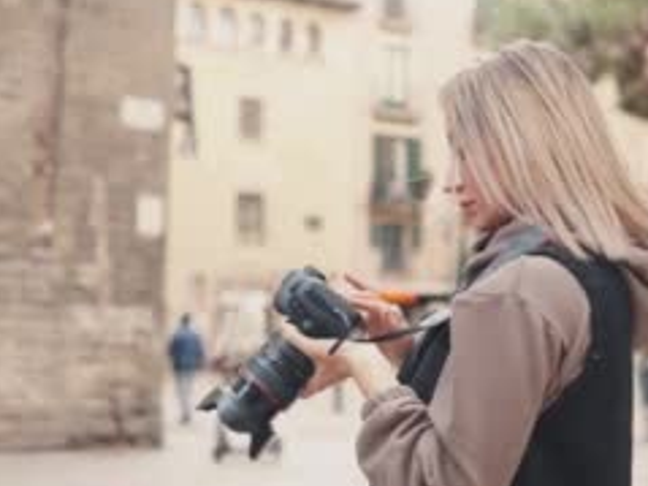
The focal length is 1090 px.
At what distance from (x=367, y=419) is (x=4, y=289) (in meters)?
9.02

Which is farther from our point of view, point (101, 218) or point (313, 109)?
point (313, 109)

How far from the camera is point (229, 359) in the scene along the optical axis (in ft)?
41.4

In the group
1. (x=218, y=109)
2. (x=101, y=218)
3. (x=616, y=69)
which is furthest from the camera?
(x=218, y=109)

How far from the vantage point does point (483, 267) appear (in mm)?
1651

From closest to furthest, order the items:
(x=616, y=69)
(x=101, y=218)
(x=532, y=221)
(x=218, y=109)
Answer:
(x=532, y=221), (x=101, y=218), (x=616, y=69), (x=218, y=109)

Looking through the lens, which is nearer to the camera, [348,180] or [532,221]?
[532,221]

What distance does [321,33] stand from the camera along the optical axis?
3040 cm

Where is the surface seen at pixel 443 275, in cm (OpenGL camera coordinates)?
(360, -98, -3336)

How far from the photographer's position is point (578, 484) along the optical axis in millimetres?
1580

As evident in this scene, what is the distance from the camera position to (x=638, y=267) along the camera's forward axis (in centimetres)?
159

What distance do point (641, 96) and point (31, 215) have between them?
10.4 m

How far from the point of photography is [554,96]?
1641 mm

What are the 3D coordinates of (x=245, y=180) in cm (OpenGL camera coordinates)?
(-211, 167, -2917)

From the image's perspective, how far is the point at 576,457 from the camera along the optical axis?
1569 mm

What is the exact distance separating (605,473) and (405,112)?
31.2 metres

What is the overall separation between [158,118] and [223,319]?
57.1 ft

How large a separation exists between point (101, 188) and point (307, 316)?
30.6 feet

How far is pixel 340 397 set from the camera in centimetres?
1843

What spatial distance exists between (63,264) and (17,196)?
0.78 meters

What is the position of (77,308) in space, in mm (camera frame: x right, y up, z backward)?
(-2378, -625, -10469)

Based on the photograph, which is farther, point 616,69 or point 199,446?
point 616,69

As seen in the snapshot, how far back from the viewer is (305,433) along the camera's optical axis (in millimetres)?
13259
